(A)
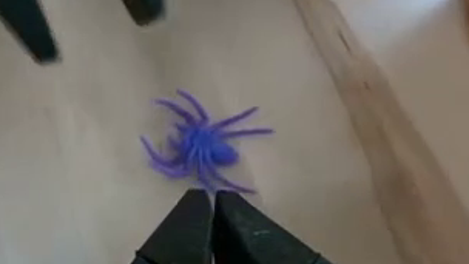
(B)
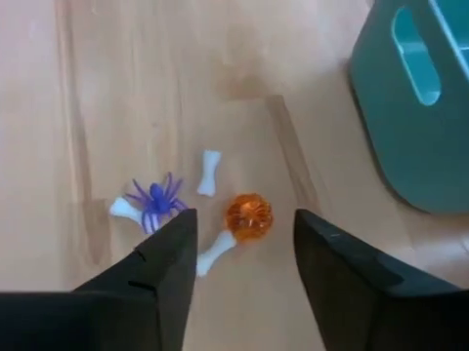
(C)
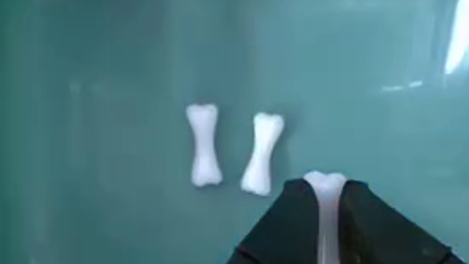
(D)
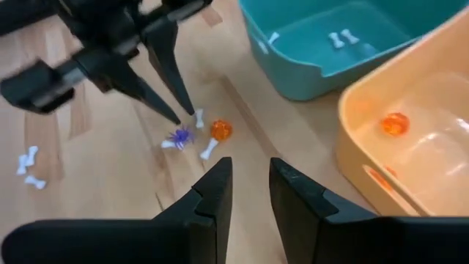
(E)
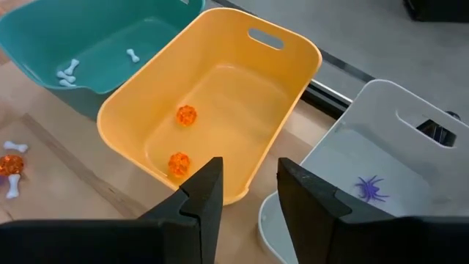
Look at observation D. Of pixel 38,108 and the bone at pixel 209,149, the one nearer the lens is pixel 38,108.
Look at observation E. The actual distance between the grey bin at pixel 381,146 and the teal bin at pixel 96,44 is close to 0.40 meters.
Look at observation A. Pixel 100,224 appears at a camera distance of 0.12 meters.
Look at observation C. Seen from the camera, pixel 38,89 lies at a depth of 0.18 meters.
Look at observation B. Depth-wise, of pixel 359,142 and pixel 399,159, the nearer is pixel 399,159.
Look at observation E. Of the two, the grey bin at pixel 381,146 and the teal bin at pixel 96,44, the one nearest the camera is the grey bin.
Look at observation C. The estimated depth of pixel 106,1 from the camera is 0.17 meters.
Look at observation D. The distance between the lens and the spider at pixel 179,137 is 0.27 meters.
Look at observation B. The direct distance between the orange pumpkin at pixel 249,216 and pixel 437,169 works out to 0.09 meters.
